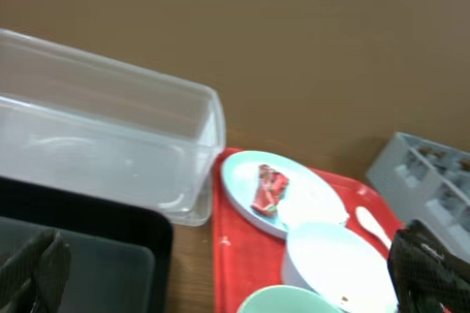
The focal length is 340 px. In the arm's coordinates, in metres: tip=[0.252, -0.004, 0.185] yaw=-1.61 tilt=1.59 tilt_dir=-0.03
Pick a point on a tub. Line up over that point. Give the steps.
Tub: at (53, 137)
Spot straight below the gripper: below the image
Offset right in the image: about -0.135 m
Offset up in the image: about 0.213 m
Image right, in the arm's axes = (cos(yaw), sin(yaw)) = (cos(-1.61), sin(-1.61)) = (-0.039, -0.999)
Image up, in the arm's axes = (-sin(yaw), cos(yaw)) = (0.999, -0.039)
Move = offset right * image right + offset up * image up = -0.135 * (-0.039, -0.999) + 0.213 * (0.999, -0.039) = (0.218, 0.127) m
Goal = tip + move = (0.252, -0.004) + (0.218, 0.127) = (0.470, 0.123) m
Length of the move = sqrt(0.218^2 + 0.127^2) = 0.252 m
Lined up to begin with (within 0.02 m)? 0.252 >= 0.02, so no
